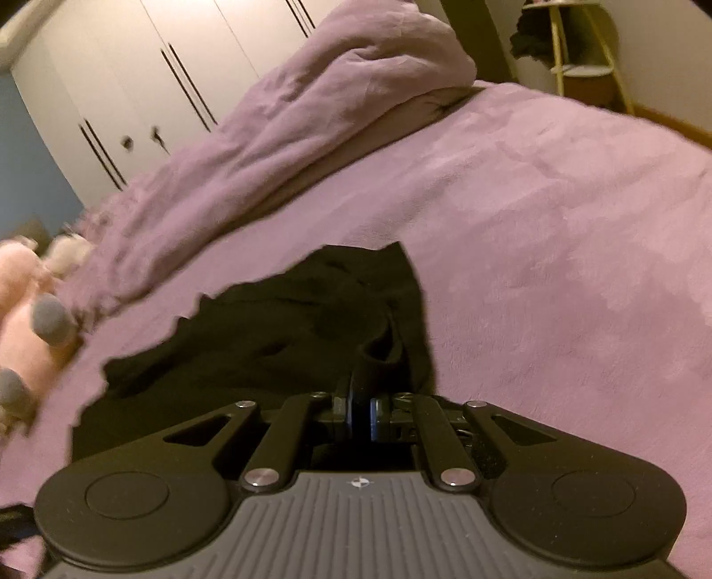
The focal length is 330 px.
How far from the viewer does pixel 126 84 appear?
138.2 centimetres

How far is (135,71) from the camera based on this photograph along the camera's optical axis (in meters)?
1.345

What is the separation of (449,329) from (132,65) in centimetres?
238.3

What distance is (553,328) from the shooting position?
0.461 ft

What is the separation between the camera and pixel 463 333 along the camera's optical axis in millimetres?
166

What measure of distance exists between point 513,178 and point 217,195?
1.418 ft

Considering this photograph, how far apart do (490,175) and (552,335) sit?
17.5 cm

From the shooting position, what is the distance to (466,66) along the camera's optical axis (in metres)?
0.450

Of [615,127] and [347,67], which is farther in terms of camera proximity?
[347,67]

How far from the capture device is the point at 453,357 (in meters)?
0.158

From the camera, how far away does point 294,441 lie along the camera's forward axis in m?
0.070

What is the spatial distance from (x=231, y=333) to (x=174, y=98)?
6.857 feet

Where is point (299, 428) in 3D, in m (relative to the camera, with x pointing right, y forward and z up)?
(-0.015, 0.077, -0.032)

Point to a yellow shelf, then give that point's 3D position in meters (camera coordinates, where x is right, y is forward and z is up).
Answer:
[558, 47], at (1.027, 1.096, 1.302)

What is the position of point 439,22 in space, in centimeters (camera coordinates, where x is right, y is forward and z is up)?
(13.3, 39.2, 45.8)

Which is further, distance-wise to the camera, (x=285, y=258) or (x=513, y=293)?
(x=285, y=258)

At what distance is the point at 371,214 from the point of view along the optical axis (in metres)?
0.295

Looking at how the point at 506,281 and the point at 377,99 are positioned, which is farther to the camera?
the point at 377,99
